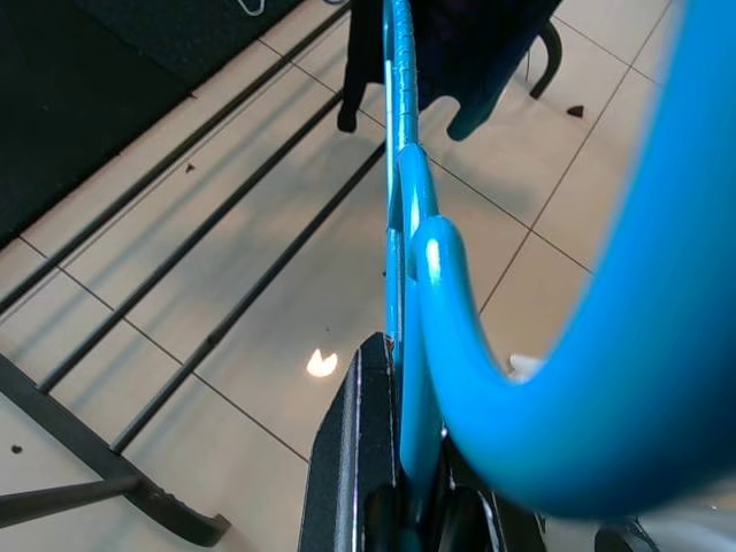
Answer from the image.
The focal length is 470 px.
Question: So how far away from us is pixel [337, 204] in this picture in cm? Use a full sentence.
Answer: The scene depth at pixel [337, 204] is 79.1 centimeters.

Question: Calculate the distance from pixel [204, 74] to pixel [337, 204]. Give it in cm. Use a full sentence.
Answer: The 3D distance between pixel [204, 74] and pixel [337, 204] comes to 36.3 centimeters.

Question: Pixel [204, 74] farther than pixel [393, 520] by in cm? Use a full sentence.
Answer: The depth of pixel [204, 74] minus the depth of pixel [393, 520] comes out to 79.5 centimeters.

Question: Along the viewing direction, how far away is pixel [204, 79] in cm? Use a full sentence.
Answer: The distance from the camera to pixel [204, 79] is 85.6 centimeters.

